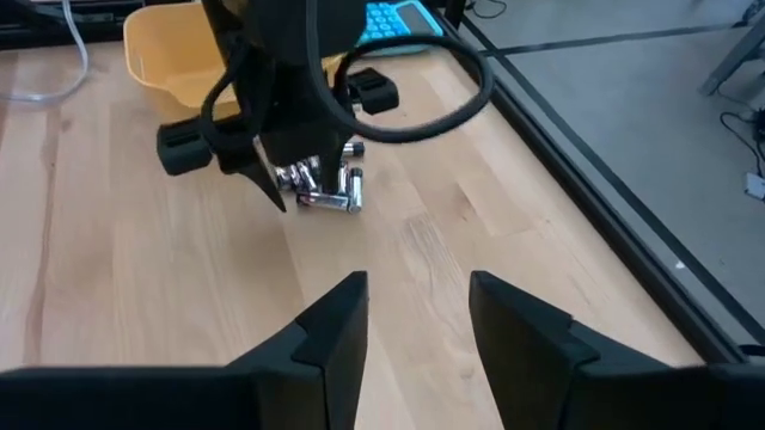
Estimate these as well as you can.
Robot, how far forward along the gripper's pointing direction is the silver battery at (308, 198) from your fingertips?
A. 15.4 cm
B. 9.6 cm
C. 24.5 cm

C. 24.5 cm

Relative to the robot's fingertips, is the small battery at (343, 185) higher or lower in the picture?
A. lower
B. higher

B. higher

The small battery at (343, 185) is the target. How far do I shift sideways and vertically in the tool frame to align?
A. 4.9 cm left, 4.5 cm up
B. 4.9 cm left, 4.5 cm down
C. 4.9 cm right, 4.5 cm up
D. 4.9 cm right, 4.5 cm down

B. 4.9 cm left, 4.5 cm down

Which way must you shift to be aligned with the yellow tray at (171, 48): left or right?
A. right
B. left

B. left

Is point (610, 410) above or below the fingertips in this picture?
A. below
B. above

A. below

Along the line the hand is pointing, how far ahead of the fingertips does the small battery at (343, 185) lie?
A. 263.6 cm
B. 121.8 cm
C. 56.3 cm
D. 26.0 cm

D. 26.0 cm

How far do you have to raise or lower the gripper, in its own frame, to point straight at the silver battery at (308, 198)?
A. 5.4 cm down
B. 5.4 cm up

A. 5.4 cm down

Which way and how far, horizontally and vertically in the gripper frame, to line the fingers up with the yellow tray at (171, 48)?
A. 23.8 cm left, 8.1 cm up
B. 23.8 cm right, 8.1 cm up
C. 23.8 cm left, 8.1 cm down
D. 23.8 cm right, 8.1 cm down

A. 23.8 cm left, 8.1 cm up

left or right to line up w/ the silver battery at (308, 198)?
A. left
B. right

A. left

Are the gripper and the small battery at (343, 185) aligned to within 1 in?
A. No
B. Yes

A. No

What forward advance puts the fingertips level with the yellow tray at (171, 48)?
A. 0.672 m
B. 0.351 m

B. 0.351 m

